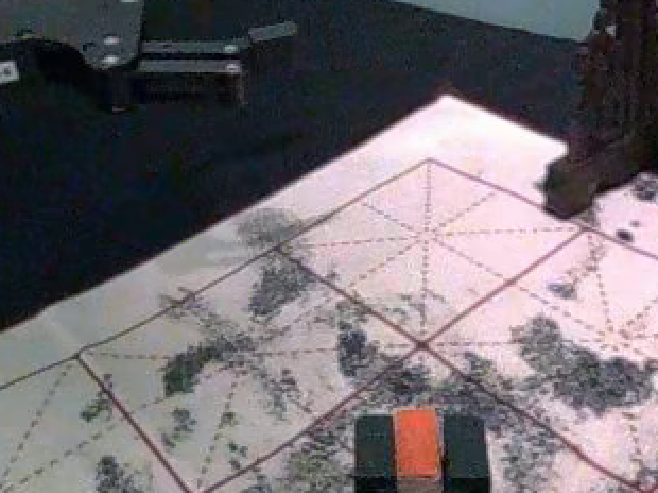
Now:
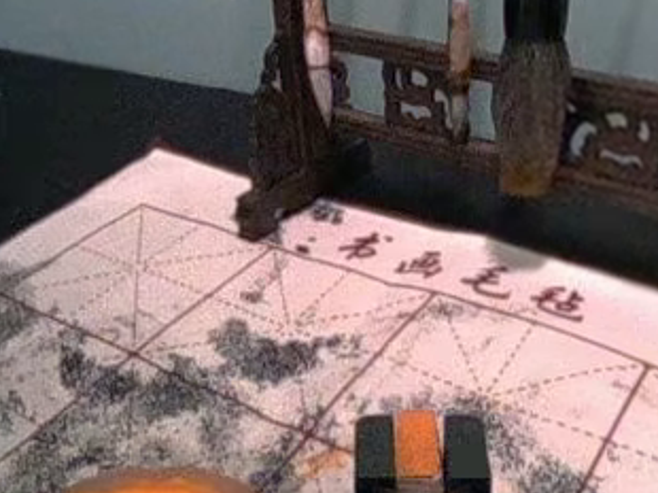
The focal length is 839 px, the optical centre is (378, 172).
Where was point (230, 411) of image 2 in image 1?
[542, 442]
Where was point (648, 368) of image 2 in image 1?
out of view
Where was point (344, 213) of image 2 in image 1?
out of view
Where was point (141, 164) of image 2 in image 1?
[428, 111]
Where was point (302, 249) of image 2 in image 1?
[624, 236]
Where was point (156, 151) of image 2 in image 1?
[444, 98]
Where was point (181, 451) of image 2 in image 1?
hidden
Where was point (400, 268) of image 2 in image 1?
out of view
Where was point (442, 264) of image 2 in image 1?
out of view
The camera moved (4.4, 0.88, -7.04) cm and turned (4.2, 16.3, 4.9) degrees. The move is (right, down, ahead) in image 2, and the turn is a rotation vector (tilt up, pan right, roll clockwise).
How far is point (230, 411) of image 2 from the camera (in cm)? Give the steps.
Match in image 1: (542, 442)
Lens distortion: small
With the camera's turn undone = (542, 442) rotated by (-4.2, -16.3, -4.9) degrees = (328, 501)
Shift in x = 328 - 230 = 98 px
Pixels from centre = 328 - 378 = -50 px
Depth = (focal length * move right - pixels from centre * move ahead) / shift = (839 * 4.4 - (-50) * (-7.04)) / 98 = (3691.6 - 352) / 98 = 3339.6 / 98 = 34.1 cm
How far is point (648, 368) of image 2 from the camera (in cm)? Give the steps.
Match in image 1: out of view, so can't triangulate
Estimated depth ≈ 33.9 cm
